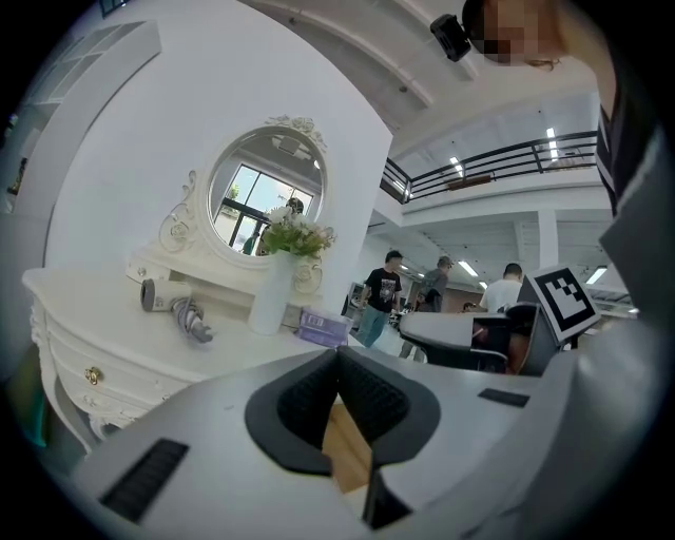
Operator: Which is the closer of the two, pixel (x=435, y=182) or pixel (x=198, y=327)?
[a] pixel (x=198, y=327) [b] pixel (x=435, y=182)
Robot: a
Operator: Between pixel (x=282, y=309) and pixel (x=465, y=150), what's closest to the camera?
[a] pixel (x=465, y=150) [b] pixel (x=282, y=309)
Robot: b
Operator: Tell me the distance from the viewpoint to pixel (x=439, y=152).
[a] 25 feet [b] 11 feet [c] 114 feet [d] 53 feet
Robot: b
